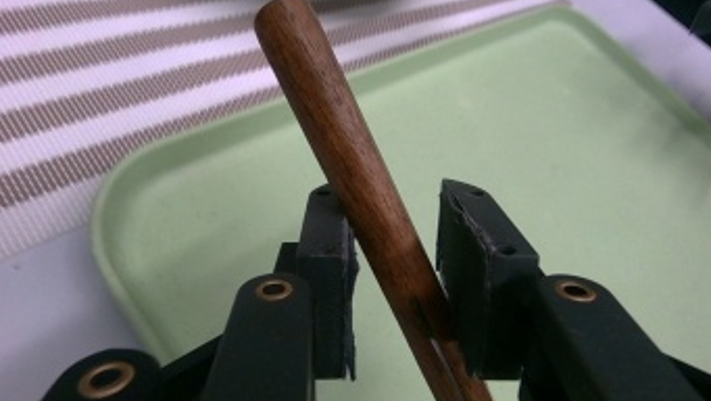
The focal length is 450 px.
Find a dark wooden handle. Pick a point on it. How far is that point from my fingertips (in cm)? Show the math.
Where the fingertips would meet: pixel (395, 220), depth ≈ 11.4 cm
Dark wooden handle: pixel (332, 115), depth ≈ 8.3 cm
Ahead = object depth - fingertip depth = 8.3 - 11.4 = -3.1 cm
Right of the fingertips ≈ -1.4 cm
Down from the fingertips ≈ -2.1 cm
Straight-line distance = √(ahead² + right² + down²) = √((-3.1)² + (-1.4)² + (-2.1)²) = 4.0 cm
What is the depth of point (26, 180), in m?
0.140
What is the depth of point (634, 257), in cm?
23.3
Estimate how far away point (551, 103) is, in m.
0.283
